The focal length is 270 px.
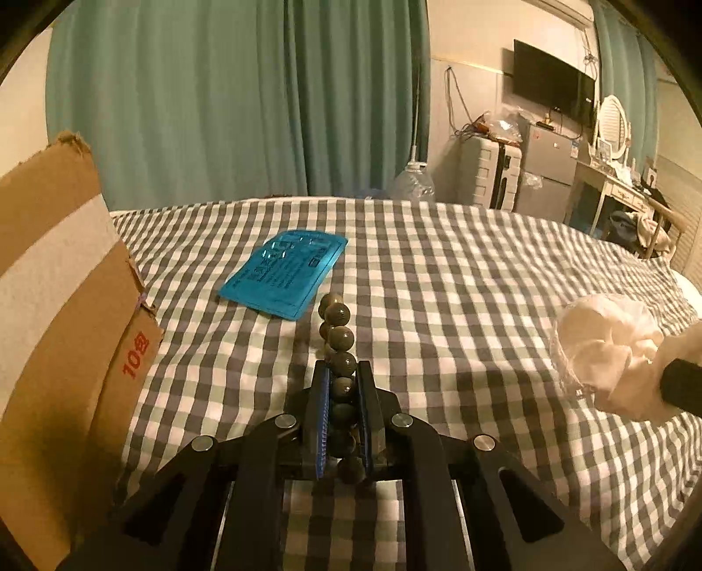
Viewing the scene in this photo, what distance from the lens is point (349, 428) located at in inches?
3.94

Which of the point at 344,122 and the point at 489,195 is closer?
the point at 489,195

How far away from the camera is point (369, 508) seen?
88 mm

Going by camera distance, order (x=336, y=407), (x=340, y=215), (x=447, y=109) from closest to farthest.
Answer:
(x=336, y=407), (x=340, y=215), (x=447, y=109)

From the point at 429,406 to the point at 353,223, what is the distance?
0.175 meters

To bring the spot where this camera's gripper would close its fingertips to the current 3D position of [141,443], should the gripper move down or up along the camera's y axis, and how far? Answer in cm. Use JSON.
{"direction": "down", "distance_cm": 4.2}

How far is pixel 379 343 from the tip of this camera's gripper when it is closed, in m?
0.033

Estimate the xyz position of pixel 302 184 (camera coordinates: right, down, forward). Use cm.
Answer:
(-26.3, -81.3, 175.7)

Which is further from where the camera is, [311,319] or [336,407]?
[311,319]

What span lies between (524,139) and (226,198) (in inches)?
60.63

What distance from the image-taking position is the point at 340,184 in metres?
1.779

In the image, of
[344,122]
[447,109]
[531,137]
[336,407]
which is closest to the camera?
[336,407]

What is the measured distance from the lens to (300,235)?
0.742ft

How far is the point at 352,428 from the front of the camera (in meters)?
0.100

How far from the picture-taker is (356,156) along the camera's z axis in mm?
1630

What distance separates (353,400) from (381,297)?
0.088m

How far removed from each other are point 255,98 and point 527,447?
1574 mm

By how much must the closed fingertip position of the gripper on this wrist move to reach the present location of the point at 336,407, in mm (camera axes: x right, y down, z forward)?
(-1, 8, -27)

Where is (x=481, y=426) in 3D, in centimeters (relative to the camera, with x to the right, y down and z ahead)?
(7.1, 6.3, 11.1)

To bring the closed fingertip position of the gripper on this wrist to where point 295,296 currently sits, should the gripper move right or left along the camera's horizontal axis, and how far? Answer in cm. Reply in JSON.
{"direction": "left", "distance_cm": 2.9}

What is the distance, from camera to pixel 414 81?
1.228 meters

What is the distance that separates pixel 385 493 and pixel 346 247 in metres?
0.181

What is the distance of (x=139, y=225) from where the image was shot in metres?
0.258

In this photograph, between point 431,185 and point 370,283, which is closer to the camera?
point 370,283

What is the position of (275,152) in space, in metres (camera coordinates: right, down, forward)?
(-0.391, -0.907, 1.443)

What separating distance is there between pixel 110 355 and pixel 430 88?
186.0cm

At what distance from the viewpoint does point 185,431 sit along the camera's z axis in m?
0.110
